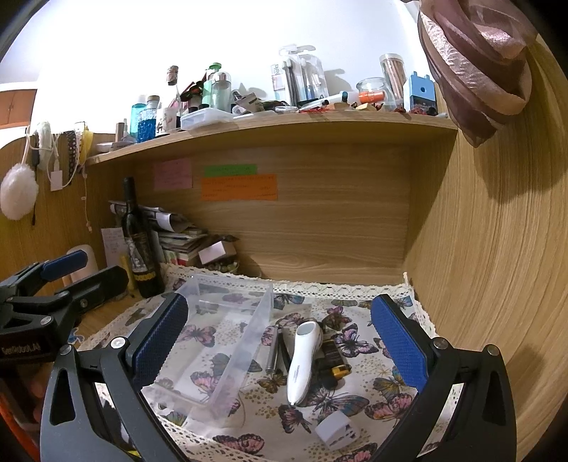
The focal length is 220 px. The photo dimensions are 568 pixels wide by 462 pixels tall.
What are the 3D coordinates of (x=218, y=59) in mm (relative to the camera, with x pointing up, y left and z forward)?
(502, 169, 459)

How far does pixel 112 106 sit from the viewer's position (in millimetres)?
576

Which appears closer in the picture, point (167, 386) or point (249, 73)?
point (167, 386)

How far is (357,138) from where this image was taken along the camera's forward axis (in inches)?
14.88

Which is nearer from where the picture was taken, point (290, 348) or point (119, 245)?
point (290, 348)

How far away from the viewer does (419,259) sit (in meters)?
0.372

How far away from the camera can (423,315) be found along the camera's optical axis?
30.1 cm

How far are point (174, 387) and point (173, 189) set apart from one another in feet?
1.691

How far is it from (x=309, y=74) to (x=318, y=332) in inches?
19.96

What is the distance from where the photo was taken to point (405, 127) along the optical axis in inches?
9.78

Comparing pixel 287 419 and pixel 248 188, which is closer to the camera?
pixel 287 419

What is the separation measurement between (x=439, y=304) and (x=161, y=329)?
365 millimetres

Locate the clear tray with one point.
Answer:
(241,341)

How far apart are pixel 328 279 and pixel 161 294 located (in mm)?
413

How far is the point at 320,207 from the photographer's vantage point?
50.1 centimetres

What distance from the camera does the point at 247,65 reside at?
452 mm

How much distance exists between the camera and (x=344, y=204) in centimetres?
48.5

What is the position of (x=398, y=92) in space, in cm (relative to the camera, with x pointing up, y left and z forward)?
(27.9, -23.4, 31.1)
